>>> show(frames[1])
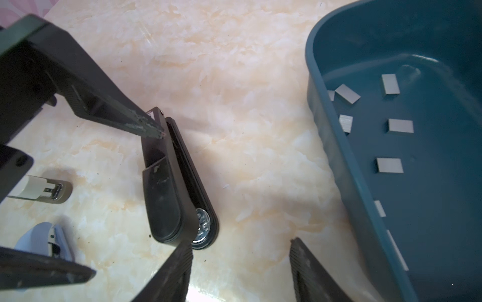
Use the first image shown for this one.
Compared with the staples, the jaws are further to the left in the image.
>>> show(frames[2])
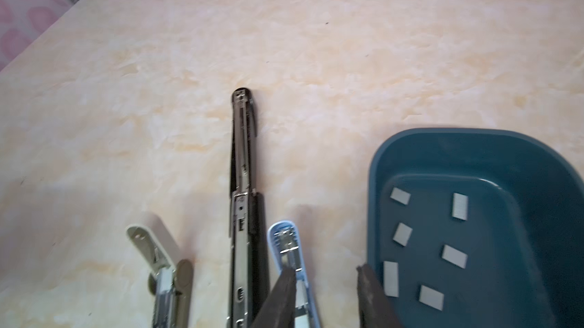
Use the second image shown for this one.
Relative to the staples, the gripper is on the left.
